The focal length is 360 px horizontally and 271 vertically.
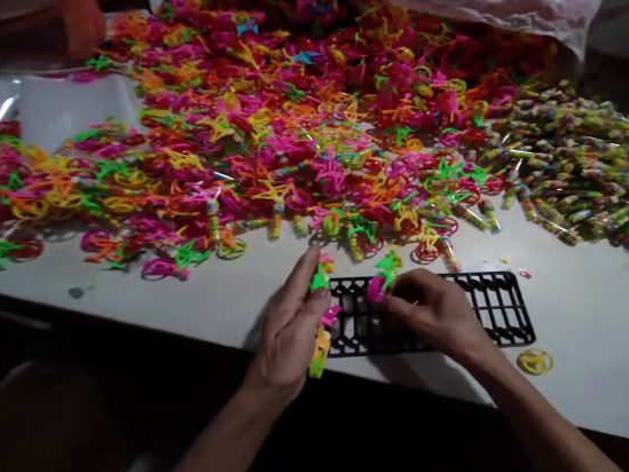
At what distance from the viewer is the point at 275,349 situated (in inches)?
10.28

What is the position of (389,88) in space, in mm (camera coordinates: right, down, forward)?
(111, -277, 502)

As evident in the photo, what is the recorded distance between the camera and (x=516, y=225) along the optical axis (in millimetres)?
424

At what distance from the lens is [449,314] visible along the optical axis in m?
0.28

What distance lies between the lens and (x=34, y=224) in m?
0.48

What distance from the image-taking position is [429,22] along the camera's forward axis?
0.50 m

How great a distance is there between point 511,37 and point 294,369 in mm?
637

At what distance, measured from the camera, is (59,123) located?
54.7 centimetres

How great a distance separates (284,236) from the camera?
440 millimetres

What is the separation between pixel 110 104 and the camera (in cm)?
57.9

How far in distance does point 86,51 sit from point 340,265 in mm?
610

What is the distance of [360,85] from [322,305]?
464 millimetres

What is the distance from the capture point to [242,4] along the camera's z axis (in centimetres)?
62.1

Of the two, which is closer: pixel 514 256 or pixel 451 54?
pixel 514 256

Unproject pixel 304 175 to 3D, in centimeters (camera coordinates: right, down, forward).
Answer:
(-0.7, -10.0, 46.8)

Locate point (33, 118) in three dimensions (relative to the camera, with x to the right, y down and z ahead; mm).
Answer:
(-359, -206, 549)

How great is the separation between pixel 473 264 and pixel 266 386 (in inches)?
10.76

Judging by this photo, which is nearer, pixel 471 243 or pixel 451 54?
pixel 471 243

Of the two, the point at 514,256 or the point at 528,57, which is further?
the point at 528,57

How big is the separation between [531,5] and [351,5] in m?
0.30

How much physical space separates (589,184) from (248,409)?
0.49 metres
